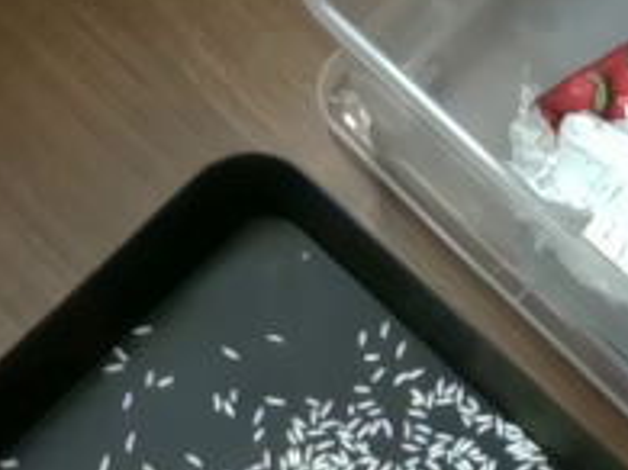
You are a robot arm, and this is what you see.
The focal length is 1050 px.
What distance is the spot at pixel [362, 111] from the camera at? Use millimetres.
approximately 396 millimetres
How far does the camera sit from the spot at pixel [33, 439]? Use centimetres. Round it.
approximately 39 centimetres
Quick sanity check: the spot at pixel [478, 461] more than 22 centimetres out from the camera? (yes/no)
yes
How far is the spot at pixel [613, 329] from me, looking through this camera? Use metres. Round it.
approximately 0.34 metres
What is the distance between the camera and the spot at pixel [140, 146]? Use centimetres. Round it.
approximately 43 centimetres
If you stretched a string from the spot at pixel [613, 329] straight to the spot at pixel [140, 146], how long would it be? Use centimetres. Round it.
approximately 20 centimetres
